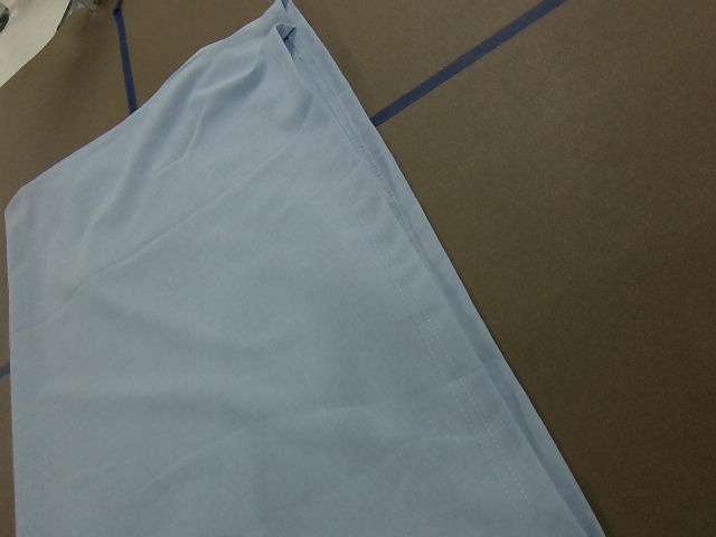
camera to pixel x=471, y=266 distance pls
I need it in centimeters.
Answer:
28.1
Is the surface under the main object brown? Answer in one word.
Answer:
Yes
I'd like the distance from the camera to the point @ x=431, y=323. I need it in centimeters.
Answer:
27.9
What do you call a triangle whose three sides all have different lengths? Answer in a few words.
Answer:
A scalene triangle
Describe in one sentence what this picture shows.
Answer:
A folded pale blue cloth lies on a brown surface marked with dark blue lines, with a whitish object partly visible in the top left corner.
